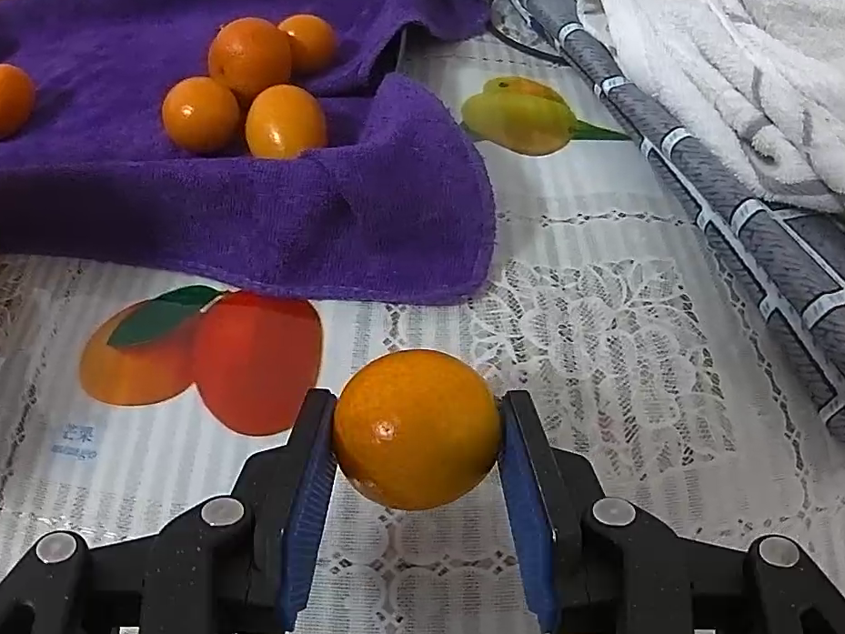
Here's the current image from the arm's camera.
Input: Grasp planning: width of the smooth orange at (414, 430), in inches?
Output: Approximately 1.3 in
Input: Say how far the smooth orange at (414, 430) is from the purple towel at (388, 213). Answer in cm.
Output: Approximately 8.0 cm
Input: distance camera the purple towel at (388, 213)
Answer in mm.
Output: Approximately 167 mm
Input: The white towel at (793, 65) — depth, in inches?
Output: Approximately 6.7 in
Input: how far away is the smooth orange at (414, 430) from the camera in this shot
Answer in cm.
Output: Approximately 10.2 cm
